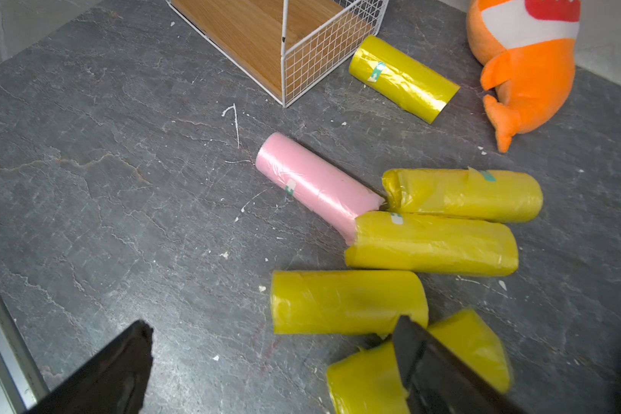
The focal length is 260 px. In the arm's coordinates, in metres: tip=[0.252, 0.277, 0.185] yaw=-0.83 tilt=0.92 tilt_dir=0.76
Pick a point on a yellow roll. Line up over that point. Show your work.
Yellow roll: at (366, 384)
Where the gripper would land: (284, 326)
Error right in the image: about 0.063 m
Error up in the image: about -0.037 m
Image right, in the arm's axes = (cos(yaw), sin(yaw)) = (cos(-0.83), sin(-0.83)) = (0.675, -0.738)
Image up, in the arm's axes = (-sin(yaw), cos(yaw)) = (0.738, 0.675)
Move = error right * image right + error up * image up = 0.063 * (0.675, -0.738) + (-0.037) * (0.738, 0.675) = (0.015, -0.071) m
New position = tip + move = (0.252, 0.277) + (0.015, -0.071) = (0.267, 0.206) m
Length of the move = sqrt(0.015^2 + (-0.071)^2) = 0.073 m
Lined up before moving (within 0.02 m)? 0.073 >= 0.02, so no
